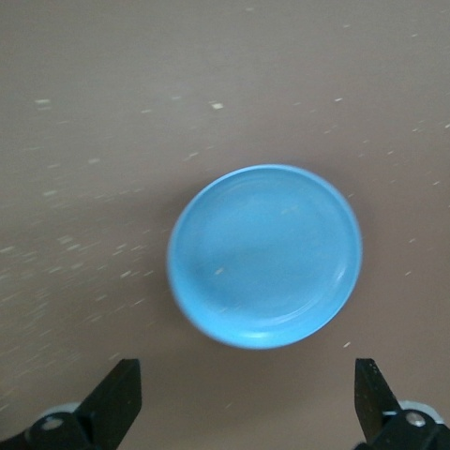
The real-world width of the blue plate is close to twenty centimetres.
Seen from the camera, the blue plate lies at a depth of thirty-nine centimetres.
